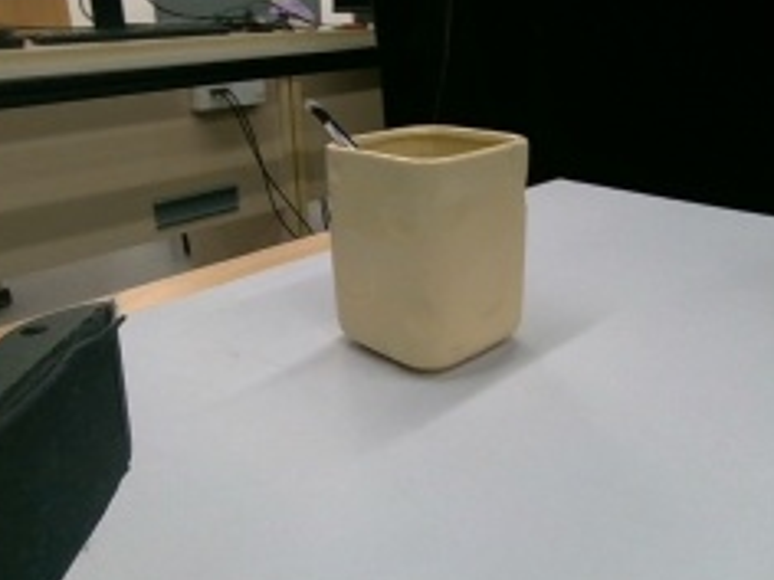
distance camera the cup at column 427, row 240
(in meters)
0.326
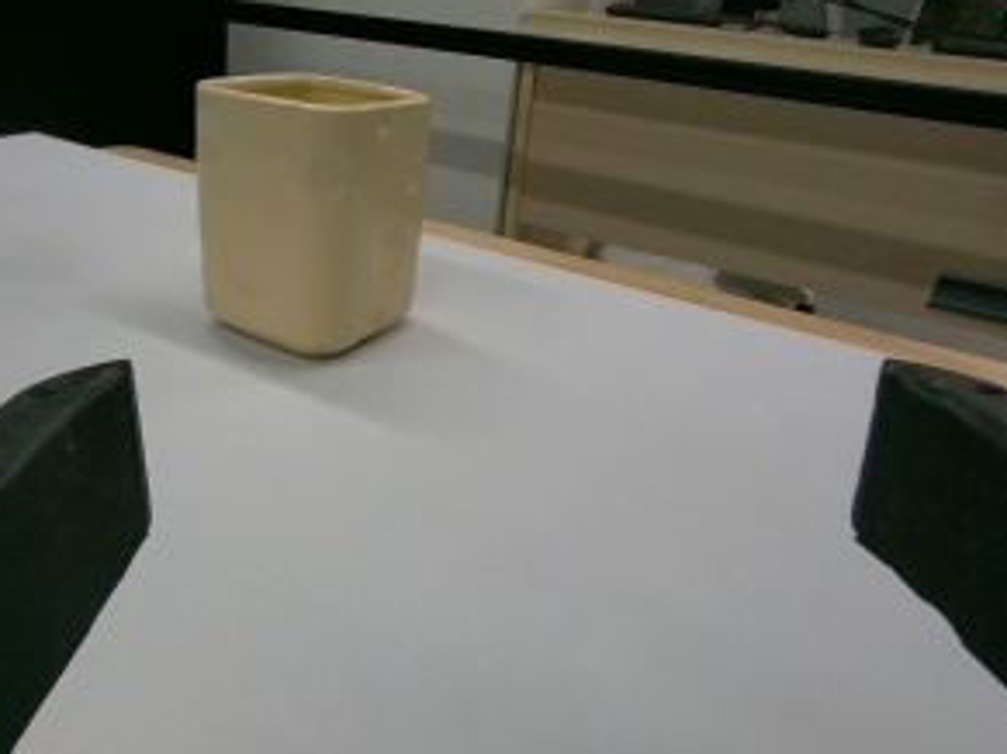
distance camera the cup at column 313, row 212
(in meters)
0.297
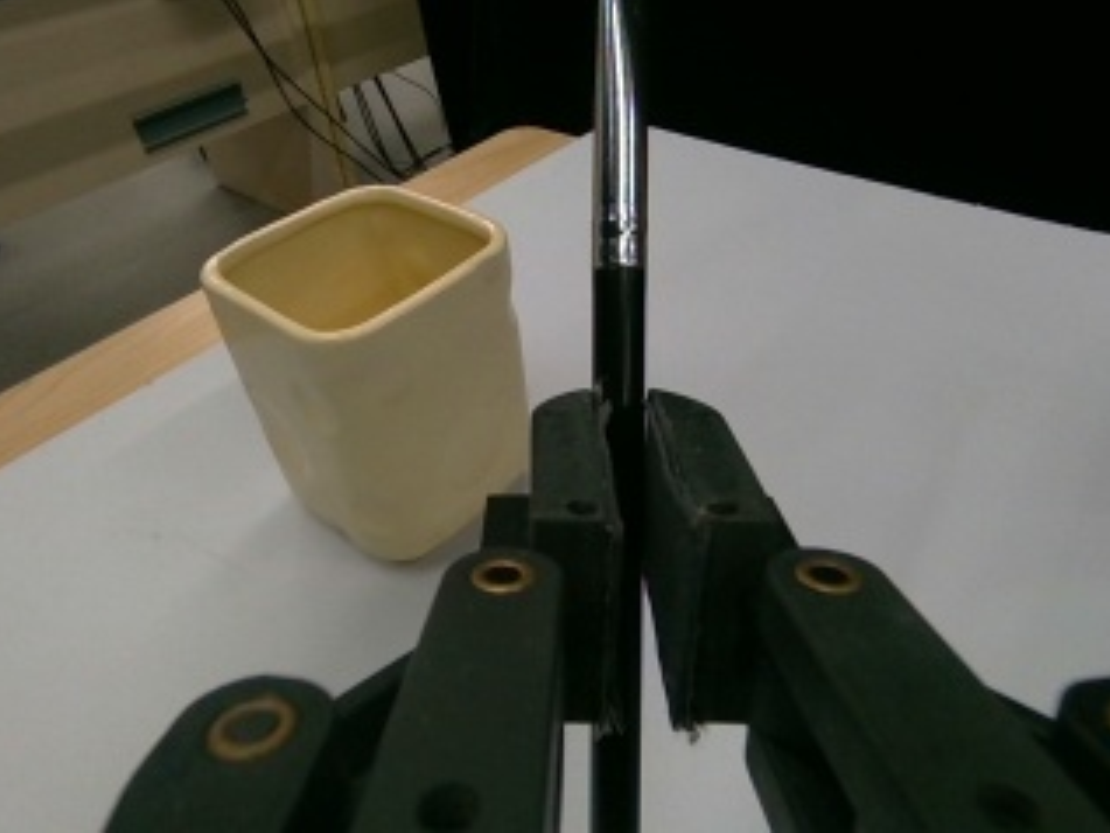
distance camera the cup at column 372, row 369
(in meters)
0.221
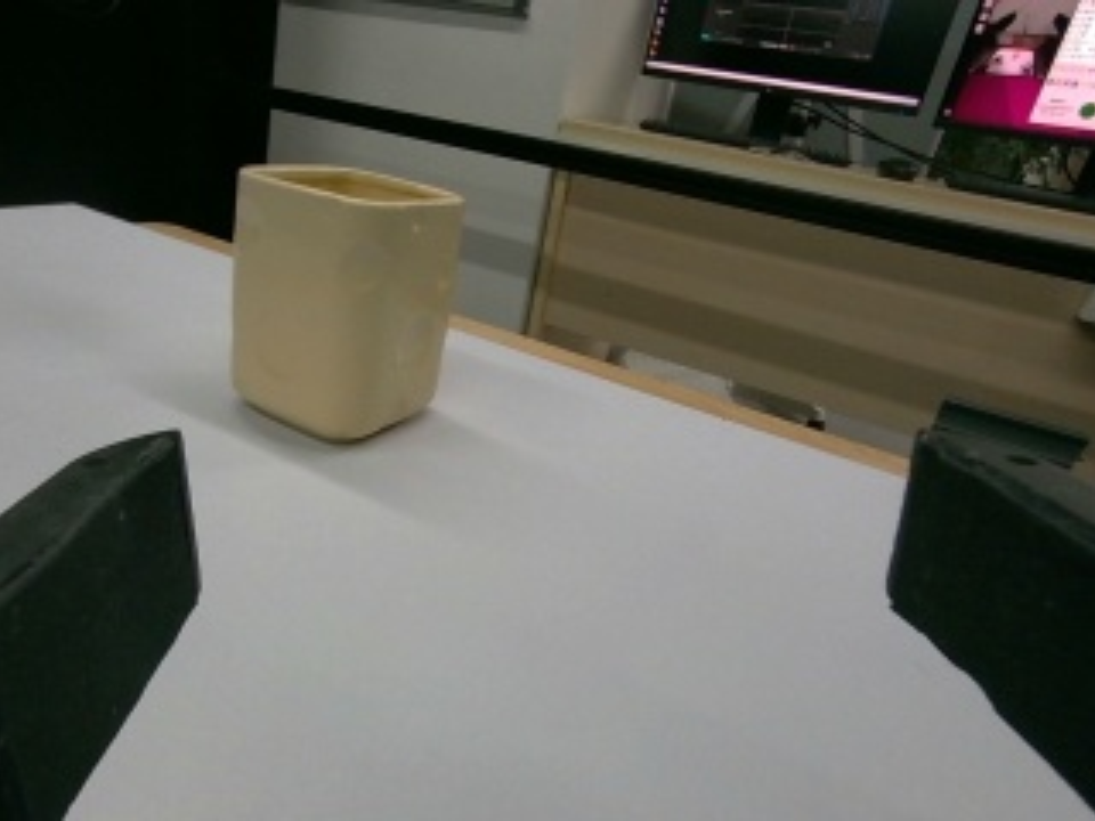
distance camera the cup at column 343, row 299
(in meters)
0.303
